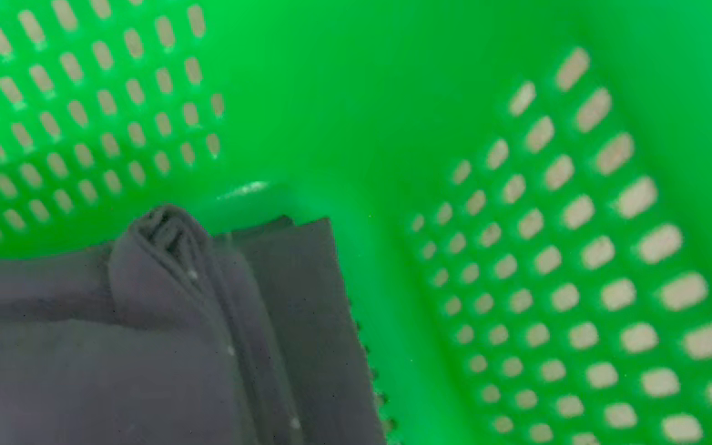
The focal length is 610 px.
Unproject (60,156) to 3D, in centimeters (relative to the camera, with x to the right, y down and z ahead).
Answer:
(-7.3, -1.6, 14.4)

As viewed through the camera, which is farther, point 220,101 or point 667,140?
point 220,101

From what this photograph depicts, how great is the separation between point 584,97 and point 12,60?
106mm

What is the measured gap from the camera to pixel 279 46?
5.85 inches

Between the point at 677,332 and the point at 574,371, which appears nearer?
the point at 677,332

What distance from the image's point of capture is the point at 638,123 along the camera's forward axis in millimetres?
106

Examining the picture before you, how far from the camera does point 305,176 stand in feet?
0.595

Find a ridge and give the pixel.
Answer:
(188, 256)

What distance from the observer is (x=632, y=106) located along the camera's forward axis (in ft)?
0.351

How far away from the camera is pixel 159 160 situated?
6.33 inches

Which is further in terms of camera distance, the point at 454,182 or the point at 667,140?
the point at 454,182

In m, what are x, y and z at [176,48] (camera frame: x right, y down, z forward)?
(-0.041, -0.036, 0.139)

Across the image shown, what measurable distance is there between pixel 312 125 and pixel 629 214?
0.083 meters

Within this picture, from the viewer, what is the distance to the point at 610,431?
0.399ft

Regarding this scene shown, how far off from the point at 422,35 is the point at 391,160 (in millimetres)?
34

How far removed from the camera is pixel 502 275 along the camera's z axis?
0.141m

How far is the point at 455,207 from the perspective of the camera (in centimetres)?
15.0

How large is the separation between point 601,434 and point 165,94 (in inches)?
4.53
